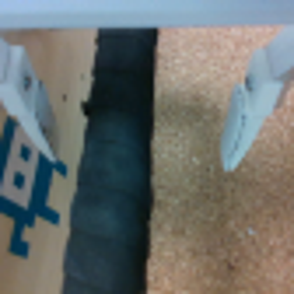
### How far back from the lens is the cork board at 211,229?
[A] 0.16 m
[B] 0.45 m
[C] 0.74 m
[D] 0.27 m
D

